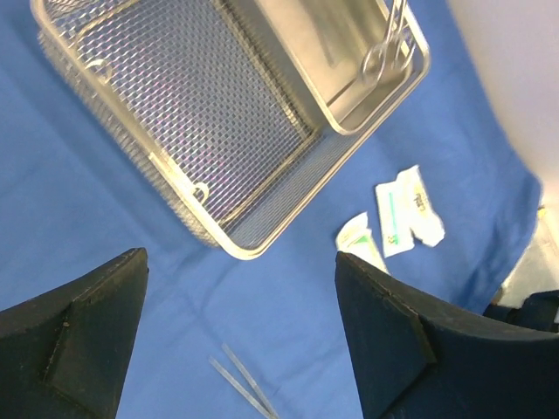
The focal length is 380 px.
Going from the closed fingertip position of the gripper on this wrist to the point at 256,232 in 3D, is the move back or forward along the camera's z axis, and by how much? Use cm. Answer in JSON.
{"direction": "forward", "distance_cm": 19.2}

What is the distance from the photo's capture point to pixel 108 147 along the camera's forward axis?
0.307 m

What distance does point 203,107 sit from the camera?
358mm

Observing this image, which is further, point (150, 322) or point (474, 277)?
point (474, 277)

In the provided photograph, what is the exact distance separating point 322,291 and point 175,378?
0.185 m

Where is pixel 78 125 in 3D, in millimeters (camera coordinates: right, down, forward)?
(-165, -69, 294)

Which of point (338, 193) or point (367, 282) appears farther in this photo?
point (338, 193)

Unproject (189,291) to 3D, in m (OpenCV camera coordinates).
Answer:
(-0.083, 0.076, 0.343)

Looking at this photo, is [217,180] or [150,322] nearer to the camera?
[150,322]

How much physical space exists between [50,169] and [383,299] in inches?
11.03

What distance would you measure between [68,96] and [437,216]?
49.0 centimetres

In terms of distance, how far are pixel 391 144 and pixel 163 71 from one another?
31.0 cm

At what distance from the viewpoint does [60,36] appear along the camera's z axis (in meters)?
0.231

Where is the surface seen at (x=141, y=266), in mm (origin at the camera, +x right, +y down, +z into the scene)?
(-52, 22, 138)

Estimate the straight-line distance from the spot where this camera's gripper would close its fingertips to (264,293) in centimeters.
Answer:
25.0

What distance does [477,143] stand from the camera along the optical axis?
2.065ft

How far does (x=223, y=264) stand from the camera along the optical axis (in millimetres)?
363

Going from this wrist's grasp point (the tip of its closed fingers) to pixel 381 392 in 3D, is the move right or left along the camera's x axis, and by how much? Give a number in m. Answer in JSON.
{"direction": "right", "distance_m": 0.043}

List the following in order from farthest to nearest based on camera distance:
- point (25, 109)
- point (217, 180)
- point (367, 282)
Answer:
point (217, 180)
point (25, 109)
point (367, 282)

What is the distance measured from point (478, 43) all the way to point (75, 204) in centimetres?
64.1

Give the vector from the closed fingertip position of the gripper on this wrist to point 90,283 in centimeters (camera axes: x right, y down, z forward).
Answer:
(-3.7, 0.2, -4.8)

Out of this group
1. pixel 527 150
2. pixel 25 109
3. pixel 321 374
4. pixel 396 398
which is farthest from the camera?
pixel 527 150

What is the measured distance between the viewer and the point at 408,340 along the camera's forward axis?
86 millimetres

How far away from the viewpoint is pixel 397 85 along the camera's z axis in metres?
0.454

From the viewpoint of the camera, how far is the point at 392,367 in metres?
0.095

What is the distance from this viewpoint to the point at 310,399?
1.369 feet

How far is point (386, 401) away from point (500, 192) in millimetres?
655
